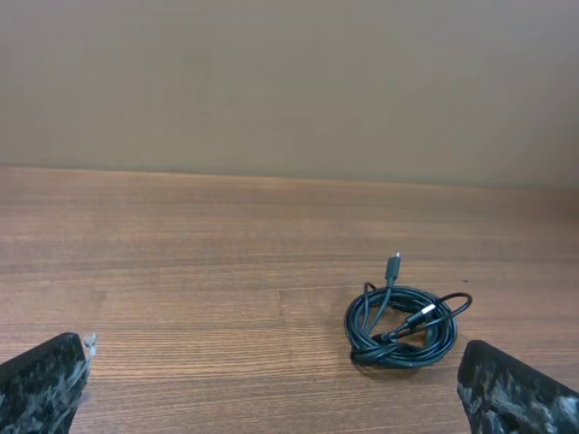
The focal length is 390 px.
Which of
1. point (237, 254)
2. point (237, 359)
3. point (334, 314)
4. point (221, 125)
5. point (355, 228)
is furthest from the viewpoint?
point (221, 125)

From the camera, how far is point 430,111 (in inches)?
25.23

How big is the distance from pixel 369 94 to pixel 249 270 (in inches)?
14.02

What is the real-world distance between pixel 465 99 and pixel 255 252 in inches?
17.41

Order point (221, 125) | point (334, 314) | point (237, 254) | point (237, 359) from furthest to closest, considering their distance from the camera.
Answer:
1. point (221, 125)
2. point (237, 254)
3. point (334, 314)
4. point (237, 359)

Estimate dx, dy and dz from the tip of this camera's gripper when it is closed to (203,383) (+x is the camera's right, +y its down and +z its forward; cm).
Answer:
(-6.0, 9.0, 19.2)

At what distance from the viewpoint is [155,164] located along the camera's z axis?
0.611 meters

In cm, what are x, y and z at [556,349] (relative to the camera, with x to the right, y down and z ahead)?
(25.0, 12.4, 37.0)

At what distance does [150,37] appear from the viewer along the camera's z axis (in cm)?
52.0

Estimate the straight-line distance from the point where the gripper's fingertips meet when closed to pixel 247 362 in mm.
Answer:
232

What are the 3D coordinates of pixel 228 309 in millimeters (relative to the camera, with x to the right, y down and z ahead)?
(-56, 85, 359)

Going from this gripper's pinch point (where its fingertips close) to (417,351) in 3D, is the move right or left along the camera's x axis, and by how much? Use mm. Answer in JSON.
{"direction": "right", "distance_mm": 107}

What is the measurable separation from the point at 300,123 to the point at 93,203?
1.059 feet

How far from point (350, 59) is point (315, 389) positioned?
0.464 m

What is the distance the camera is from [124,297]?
0.356 m

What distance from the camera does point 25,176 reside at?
53.6 cm

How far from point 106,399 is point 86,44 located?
456mm

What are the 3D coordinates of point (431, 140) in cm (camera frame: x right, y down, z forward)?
(23.9, -13.0, 66.8)

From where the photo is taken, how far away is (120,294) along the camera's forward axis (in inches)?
14.10

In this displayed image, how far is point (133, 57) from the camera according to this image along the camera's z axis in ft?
1.731

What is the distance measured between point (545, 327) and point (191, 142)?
20.14 inches

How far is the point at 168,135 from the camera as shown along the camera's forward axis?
592 millimetres

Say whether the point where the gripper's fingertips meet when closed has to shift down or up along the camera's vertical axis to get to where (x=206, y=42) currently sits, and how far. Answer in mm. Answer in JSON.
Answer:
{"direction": "up", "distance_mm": 274}

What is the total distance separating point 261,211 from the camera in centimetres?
53.1

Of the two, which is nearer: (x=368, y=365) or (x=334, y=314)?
(x=368, y=365)

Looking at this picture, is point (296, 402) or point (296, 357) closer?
point (296, 402)

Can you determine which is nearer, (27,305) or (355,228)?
(27,305)
